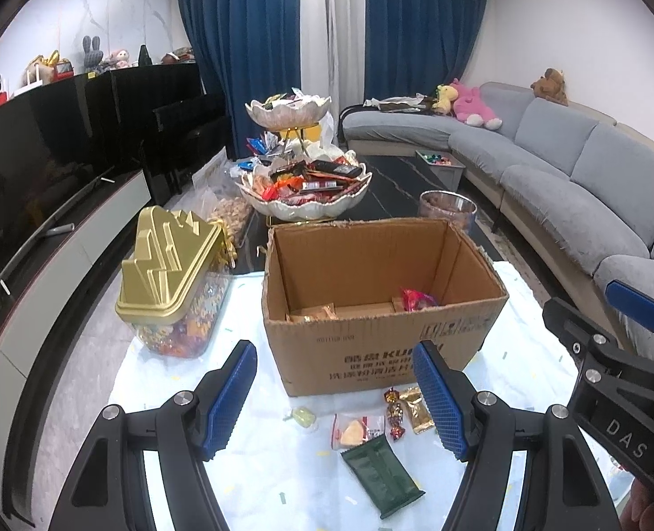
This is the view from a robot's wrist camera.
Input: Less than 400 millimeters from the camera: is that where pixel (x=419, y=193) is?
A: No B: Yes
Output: A
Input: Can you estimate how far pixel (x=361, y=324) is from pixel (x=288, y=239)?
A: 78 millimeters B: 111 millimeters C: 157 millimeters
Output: C
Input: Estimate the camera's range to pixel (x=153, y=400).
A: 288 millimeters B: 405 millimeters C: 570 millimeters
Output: A
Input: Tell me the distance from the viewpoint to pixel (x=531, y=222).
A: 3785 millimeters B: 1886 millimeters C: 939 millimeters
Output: C
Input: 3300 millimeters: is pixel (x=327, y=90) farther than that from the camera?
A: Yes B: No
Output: B
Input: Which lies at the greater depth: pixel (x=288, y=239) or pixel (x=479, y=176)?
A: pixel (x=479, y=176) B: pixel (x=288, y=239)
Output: A
